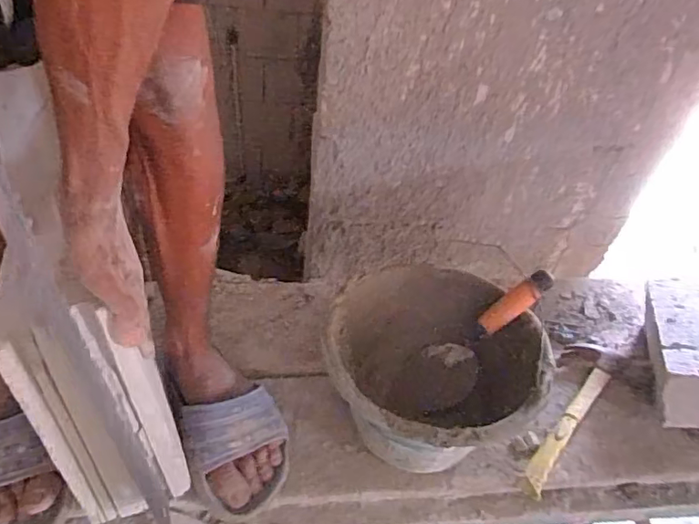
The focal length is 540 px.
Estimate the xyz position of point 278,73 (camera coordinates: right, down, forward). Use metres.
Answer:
(-0.310, -0.826, 2.374)

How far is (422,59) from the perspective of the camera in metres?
0.89

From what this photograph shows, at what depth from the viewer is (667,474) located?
710mm

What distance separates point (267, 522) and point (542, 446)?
13.95 inches

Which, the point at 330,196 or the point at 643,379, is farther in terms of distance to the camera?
the point at 330,196

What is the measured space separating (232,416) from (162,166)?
0.31m

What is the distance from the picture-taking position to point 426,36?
0.86 m

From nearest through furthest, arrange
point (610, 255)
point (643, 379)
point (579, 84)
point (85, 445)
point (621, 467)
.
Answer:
1. point (85, 445)
2. point (621, 467)
3. point (643, 379)
4. point (579, 84)
5. point (610, 255)

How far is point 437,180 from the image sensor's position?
3.548 ft

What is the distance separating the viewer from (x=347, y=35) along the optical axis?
84.9cm

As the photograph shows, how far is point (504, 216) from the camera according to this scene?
1.18 m

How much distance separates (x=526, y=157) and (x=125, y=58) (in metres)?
0.90

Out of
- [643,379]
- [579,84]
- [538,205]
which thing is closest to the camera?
[643,379]

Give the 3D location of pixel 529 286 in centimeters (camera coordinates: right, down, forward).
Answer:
(21.1, 2.8, 63.6)

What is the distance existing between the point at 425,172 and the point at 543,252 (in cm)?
39.2

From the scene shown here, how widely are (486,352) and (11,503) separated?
0.56 metres

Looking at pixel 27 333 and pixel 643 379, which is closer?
pixel 27 333

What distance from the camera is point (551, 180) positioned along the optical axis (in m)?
1.14

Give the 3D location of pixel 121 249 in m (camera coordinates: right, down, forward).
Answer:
(-0.188, -0.010, 0.442)

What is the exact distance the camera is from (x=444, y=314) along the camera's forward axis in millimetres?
717

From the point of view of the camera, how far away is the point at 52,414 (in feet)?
1.49

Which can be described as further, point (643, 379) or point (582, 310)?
point (582, 310)

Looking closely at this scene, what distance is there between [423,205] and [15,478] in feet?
2.76
